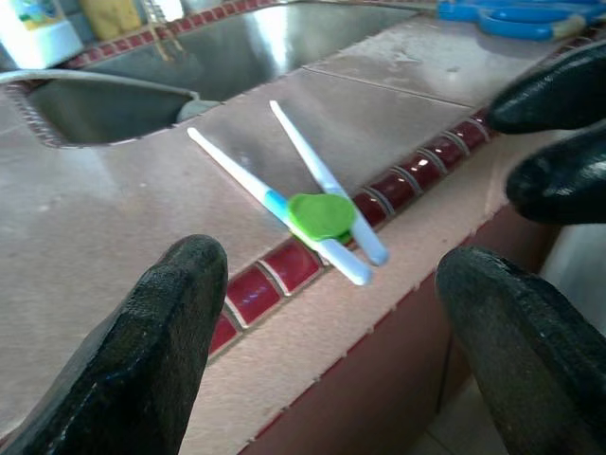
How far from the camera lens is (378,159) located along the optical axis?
0.596ft

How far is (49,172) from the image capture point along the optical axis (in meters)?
0.234

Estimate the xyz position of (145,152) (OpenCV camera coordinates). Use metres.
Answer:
(-0.095, -0.045, 0.230)

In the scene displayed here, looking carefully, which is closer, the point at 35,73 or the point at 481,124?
the point at 481,124

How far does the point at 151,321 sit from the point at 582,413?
2.64 inches

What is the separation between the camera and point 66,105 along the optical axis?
45.9 cm

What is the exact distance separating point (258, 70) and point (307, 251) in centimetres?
54.6

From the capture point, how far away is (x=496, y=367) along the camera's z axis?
0.075 metres

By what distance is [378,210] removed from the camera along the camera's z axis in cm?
16.1

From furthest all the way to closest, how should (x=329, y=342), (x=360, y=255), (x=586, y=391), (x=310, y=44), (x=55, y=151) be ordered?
(x=310, y=44), (x=55, y=151), (x=329, y=342), (x=360, y=255), (x=586, y=391)

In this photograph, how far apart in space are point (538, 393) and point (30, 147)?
0.321m

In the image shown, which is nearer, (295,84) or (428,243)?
(428,243)

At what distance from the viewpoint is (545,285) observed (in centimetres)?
7.3

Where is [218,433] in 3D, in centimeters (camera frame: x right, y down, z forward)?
(-3.4, 8.2, 15.2)

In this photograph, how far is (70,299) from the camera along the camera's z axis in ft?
0.478

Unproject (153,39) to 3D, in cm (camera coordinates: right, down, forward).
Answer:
(-20.0, -25.2, 51.3)

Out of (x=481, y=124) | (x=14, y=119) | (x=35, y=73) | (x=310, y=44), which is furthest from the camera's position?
(x=310, y=44)

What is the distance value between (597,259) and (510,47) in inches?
15.32

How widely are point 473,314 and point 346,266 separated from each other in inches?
1.92

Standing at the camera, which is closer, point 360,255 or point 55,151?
point 360,255

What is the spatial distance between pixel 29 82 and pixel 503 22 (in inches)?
18.95

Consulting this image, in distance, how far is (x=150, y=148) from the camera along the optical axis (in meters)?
0.232

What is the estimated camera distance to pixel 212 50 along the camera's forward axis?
0.565 meters
